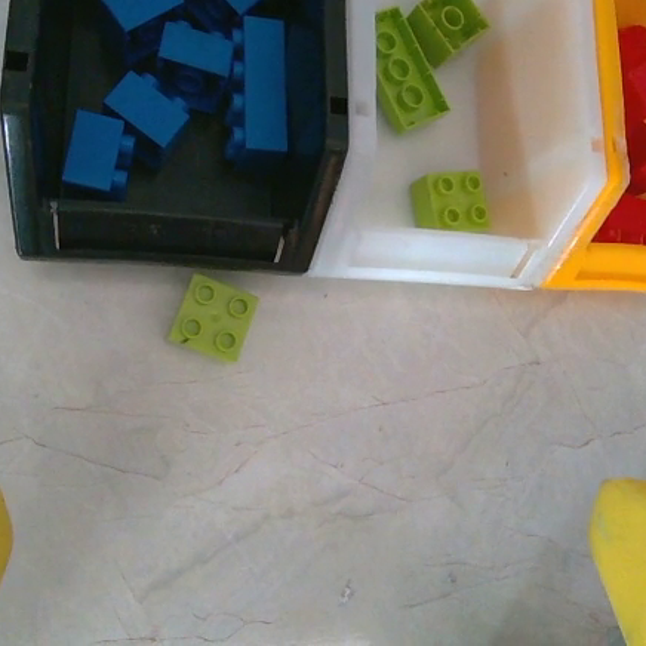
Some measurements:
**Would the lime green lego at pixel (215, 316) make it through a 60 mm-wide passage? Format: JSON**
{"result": true}

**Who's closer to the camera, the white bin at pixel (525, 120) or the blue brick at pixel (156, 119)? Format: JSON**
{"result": "blue brick"}

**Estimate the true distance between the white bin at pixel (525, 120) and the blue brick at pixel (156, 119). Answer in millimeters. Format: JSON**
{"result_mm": 182}

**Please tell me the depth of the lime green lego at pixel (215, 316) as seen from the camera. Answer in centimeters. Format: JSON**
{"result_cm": 25.6}

